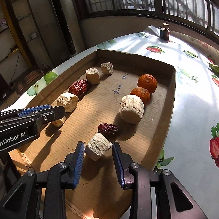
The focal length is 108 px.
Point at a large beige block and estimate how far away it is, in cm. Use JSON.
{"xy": [131, 109], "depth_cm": 12.7}
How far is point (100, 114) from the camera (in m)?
0.167
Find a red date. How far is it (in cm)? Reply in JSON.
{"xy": [79, 87], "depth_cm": 18.4}
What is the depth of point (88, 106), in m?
0.181
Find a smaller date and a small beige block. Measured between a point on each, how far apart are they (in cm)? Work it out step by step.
Smaller date: at (108, 129), depth ≈ 13.2 cm
Small beige block: at (97, 149), depth ≈ 11.1 cm
Offset in the image plane ≈ 2.3 cm
Depth offset = 13.2 - 11.1 = 2.1 cm
Straight-line distance = sqrt(offset in the image plane^2 + depth offset^2) = sqrt(2.3^2 + 2.1^2) = 3.1 cm
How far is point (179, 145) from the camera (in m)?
0.118
